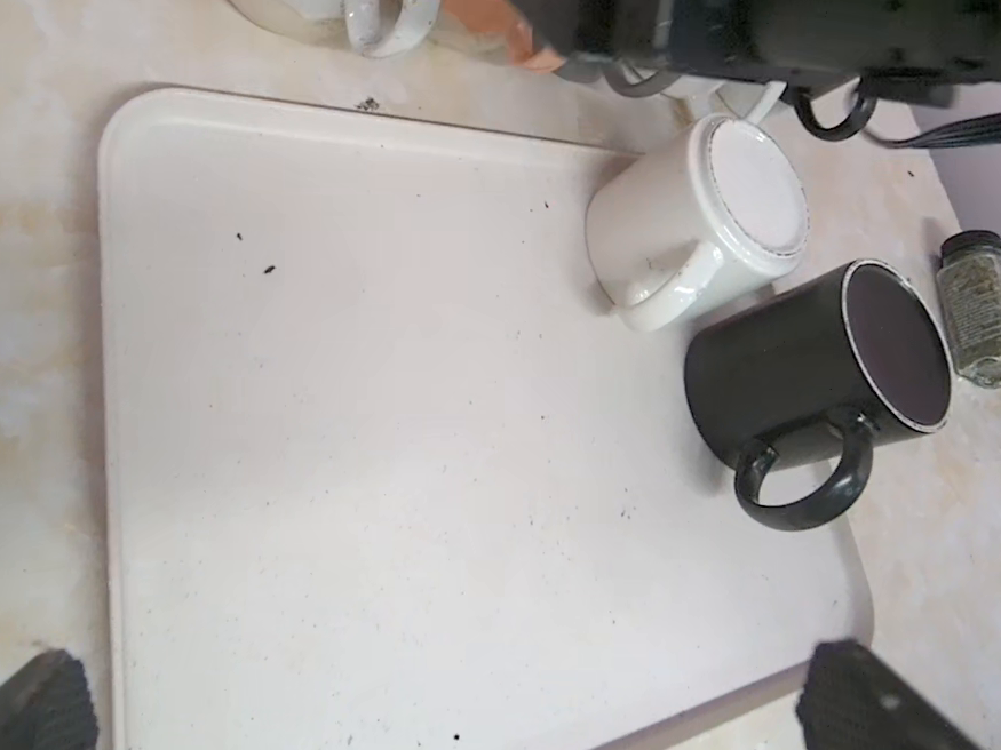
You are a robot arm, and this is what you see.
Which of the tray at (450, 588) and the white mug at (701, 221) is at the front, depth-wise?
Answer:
tray
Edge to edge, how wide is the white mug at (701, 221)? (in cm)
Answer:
8
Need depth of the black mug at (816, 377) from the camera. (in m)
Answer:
0.35
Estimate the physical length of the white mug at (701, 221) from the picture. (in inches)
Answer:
4
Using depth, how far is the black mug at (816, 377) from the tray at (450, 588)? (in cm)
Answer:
19
